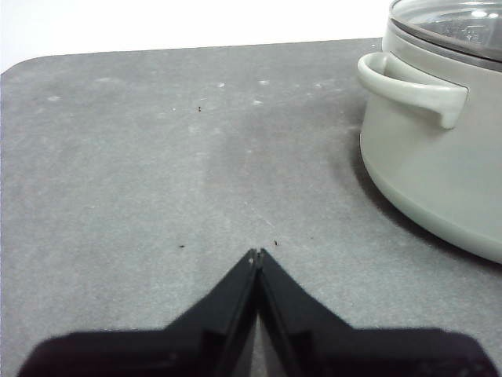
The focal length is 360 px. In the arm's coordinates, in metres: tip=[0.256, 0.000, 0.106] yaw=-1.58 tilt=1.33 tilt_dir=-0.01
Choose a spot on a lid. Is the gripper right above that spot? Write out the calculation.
Lid: at (473, 31)
Spot straight below the gripper: below the picture
Error right in the picture ≈ 0.199 m
Error up in the picture ≈ 0.252 m
Picture right, in the arm's axes = (cos(yaw), sin(yaw)) = (cos(-1.58), sin(-1.58)) = (-0.009, -1.000)
Picture up, in the arm's axes = (-sin(yaw), cos(yaw)) = (1.000, -0.009)
Move = error right × picture right + error up × picture up = 0.199 × (-0.009, -1.000) + 0.252 × (1.000, -0.009) = (0.250, -0.201) m
Target = tip + move = (0.256, 0.000) + (0.250, -0.201) = (0.506, -0.201) m
Distance to move = √(0.250² + (-0.201)²) = 0.321 m
Lined up (within 0.02 m)? 0.321 ≥ 0.02, so no
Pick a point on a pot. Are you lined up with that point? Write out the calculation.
Pot: at (431, 133)
Spot straight below the gripper: below the picture
Error right in the picture ≈ 0.108 m
Error up in the picture ≈ 0.107 m
Picture right, in the arm's axes = (cos(yaw), sin(yaw)) = (cos(-1.58), sin(-1.58)) = (-0.009, -1.000)
Picture up, in the arm's axes = (-sin(yaw), cos(yaw)) = (1.000, -0.009)
Move = error right × picture right + error up × picture up = 0.108 × (-0.009, -1.000) + 0.107 × (1.000, -0.009) = (0.106, -0.109) m
Target = tip + move = (0.256, 0.000) + (0.106, -0.109) = (0.362, -0.109) m
Distance to move = √(0.106² + (-0.109)²) = 0.152 m
Lined up (within 0.02 m)? 0.152 ≥ 0.02, so no
